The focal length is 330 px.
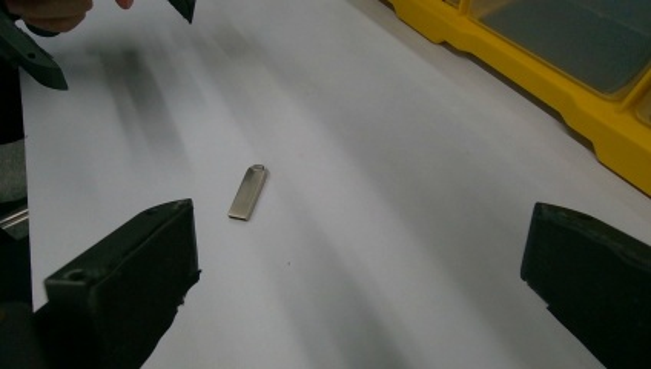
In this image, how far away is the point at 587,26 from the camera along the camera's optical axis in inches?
6.99

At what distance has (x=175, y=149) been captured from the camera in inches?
9.34

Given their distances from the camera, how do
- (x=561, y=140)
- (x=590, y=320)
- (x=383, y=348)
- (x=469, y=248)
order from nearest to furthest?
(x=590, y=320), (x=383, y=348), (x=469, y=248), (x=561, y=140)

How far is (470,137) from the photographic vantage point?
212 millimetres

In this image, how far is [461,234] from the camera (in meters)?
0.176

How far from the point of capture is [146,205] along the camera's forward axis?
0.696 feet

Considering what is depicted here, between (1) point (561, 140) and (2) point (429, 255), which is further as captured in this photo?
(1) point (561, 140)

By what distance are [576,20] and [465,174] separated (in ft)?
0.330

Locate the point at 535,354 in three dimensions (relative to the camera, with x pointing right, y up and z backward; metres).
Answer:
(0.090, -0.073, -0.142)

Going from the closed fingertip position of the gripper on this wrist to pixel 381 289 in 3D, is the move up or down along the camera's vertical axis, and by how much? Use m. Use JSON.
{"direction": "down", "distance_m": 0.046}

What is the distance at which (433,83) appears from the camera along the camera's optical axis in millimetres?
245

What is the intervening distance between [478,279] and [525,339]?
31mm

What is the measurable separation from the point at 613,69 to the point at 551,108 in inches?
1.77

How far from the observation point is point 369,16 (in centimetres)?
30.5

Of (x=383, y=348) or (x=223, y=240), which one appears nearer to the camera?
(x=383, y=348)

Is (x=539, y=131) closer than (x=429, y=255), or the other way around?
(x=429, y=255)

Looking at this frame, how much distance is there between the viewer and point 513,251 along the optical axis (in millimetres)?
168

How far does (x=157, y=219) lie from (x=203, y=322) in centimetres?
11.4

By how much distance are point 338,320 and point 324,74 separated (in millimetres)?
185

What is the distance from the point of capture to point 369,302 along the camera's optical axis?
163mm

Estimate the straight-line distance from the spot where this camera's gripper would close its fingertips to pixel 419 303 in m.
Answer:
0.078

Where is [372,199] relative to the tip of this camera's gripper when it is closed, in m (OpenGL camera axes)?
(0.019, -0.002, -0.083)

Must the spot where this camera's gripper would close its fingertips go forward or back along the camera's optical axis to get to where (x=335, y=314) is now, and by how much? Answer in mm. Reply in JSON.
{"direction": "forward", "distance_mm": 49}

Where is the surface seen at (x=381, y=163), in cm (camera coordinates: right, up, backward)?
(3.5, 1.3, -20.9)

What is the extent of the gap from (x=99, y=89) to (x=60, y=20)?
5.8 centimetres

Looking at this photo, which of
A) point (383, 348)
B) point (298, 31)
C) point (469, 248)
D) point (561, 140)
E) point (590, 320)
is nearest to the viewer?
point (590, 320)

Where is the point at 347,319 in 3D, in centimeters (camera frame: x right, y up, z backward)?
(1.1, -6.4, -15.9)
